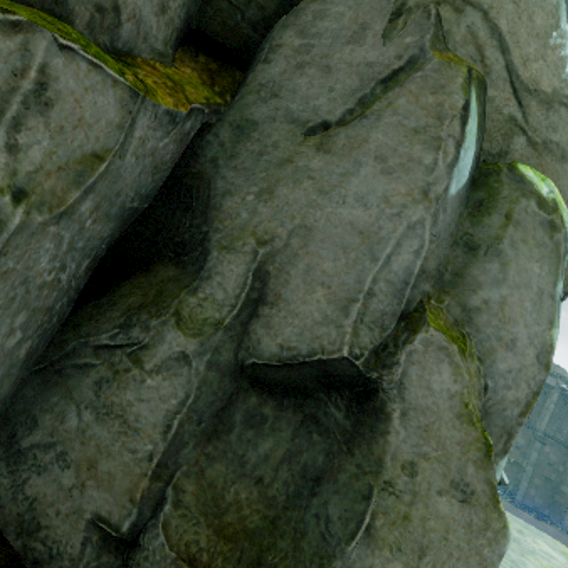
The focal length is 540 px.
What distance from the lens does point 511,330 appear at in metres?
4.75

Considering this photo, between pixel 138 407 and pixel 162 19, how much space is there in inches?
147

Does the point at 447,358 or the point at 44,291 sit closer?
the point at 44,291

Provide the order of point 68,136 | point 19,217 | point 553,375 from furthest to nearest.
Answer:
point 553,375
point 68,136
point 19,217

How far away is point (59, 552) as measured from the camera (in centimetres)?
417

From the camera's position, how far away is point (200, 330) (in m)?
4.37

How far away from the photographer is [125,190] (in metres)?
4.43

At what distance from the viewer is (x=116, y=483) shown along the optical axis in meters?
4.16

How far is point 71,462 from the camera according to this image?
4.28 meters

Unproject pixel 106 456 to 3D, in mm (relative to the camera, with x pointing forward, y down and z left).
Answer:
(4214, 1315, 1388)

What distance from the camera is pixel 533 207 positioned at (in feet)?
16.7

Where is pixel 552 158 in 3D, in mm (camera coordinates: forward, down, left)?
(5883, -1350, -2790)

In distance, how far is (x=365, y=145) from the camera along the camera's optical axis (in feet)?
15.5

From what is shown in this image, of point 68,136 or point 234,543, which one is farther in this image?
point 234,543

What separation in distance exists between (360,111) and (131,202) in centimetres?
230

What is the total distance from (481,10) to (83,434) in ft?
17.6

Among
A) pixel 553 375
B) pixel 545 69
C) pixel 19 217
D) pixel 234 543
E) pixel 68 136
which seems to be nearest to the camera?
pixel 19 217

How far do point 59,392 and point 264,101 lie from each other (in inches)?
133

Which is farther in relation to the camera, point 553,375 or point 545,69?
point 553,375

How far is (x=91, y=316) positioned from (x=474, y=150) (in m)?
3.83

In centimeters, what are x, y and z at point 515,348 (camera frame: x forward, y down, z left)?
(474, 50, -187)

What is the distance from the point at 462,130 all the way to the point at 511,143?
3.70 feet

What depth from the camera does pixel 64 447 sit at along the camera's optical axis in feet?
14.2
